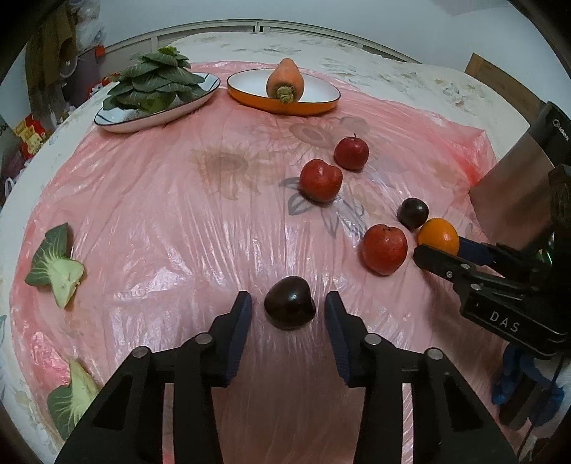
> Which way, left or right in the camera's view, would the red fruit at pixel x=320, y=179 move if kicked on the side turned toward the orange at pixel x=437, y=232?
left
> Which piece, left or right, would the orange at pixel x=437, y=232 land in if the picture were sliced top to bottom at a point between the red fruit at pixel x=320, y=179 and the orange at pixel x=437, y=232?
right
